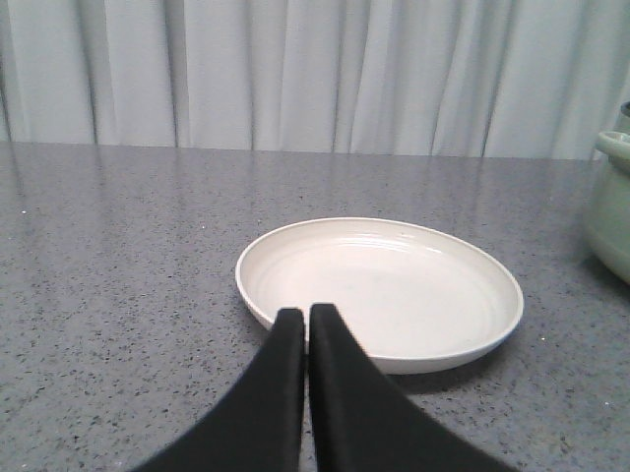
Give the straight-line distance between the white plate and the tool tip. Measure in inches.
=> 10.1 inches
